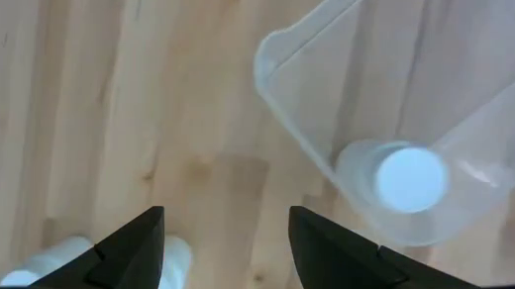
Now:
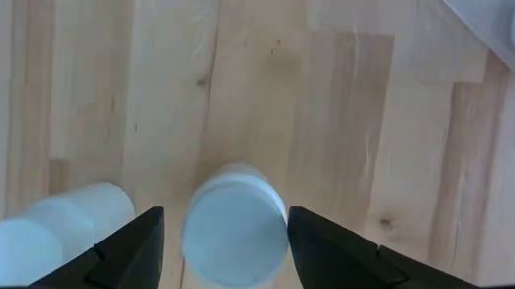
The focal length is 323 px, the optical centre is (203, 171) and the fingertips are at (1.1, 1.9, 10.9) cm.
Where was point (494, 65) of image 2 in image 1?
[328, 187]
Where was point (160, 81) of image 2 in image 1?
[120, 174]
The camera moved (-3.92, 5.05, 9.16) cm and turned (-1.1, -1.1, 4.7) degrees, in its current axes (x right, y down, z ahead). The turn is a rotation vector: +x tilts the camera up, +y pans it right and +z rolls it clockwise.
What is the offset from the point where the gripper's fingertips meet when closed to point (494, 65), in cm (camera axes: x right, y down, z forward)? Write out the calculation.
Match in image 1: (328, 187)
Lens distortion: small
Without the rotation = (328, 187) rotated by (1.1, 1.1, -4.7) degrees = (336, 170)
Shift in x = 336 - 494 = -158 px
Pixels from centre = 336 - 203 = 133 px
Depth = (focal length * move right - pixels from centre * move ahead) / shift = (323 * (-3.92) - 133 * 9.16) / (-158) = (-1266.16 - 1218.28) / (-158) = -2484.44 / (-158) = 15.7 cm
Right of the camera ≈ 14.3 cm
Down from the camera ≈ -5.2 cm
From the fingertips = (right, down, depth) - fingertips = (14.3, -5.2, 15.7) - (1.1, 1.9, 10.9) = (13.2, -7.1, 4.8) cm
Between the fingers? no
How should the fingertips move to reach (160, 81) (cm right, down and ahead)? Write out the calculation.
Match in image 1: (120, 174)
Lens distortion: small
Without the rotation = (120, 174) rotated by (1.1, 1.1, -4.7) degrees = (127, 174)
Shift in y = 174 - 81 = 93 px
Pixels from centre = 174 - 171 = 3 px
Depth = (focal length * move down - pixels from centre * move ahead) / shift = (323 * 5.05 - 3 * 9.16) / 93 = (1631.15 - 27.48) / 93 = 1603.67 / 93 = 17.2 cm
Right of the camera = (x - centre x) * depth / focal length = (160 - 203) * 17.2 / 323 = -2.3 cm
Down from the camera = (y - centre y) * depth / focal length = (81 - 171) * 17.2 / 323 = -4.8 cm
From the fingertips = (right, down, depth) - fingertips = (-2.3, -4.8, 17.2) - (1.1, 1.9, 10.9) = (-3.4, -6.7, 6.3) cm
Between the fingers? no
